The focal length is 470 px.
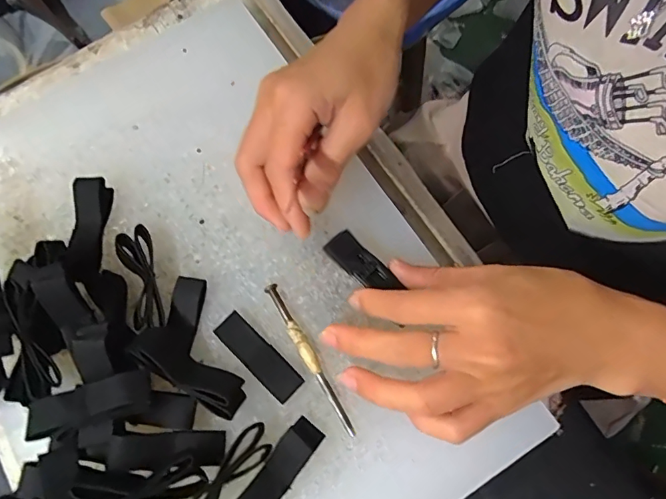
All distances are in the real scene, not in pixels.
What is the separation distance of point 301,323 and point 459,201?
213 millimetres

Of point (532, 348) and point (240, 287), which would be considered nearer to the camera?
point (532, 348)

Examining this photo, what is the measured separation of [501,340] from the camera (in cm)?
21.2

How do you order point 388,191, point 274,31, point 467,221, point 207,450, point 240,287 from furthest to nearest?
point 467,221
point 274,31
point 388,191
point 240,287
point 207,450

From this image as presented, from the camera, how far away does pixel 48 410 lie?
0.23m

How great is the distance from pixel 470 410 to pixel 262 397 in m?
0.11

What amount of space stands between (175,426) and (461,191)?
0.30m

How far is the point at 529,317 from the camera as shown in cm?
21.5

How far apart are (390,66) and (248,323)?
16.5cm

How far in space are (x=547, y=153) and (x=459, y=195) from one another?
13.0cm

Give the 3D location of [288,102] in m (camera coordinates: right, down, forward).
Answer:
(-0.023, -0.074, 0.236)

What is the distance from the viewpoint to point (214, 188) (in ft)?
0.99

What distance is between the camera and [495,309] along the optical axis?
0.21 meters

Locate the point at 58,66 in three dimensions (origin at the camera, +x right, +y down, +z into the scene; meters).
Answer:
(-0.210, -0.140, 0.359)

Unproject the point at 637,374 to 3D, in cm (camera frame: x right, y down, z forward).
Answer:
(14.7, 6.1, 22.6)

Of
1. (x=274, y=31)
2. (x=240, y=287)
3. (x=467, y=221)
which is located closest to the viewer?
(x=240, y=287)

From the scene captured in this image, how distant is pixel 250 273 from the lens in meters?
0.28

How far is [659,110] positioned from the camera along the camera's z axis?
0.21 metres

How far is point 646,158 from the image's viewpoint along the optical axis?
220 mm

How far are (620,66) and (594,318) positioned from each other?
12.0 cm

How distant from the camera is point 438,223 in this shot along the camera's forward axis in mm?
312

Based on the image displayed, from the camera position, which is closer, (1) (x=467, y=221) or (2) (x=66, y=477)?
(2) (x=66, y=477)
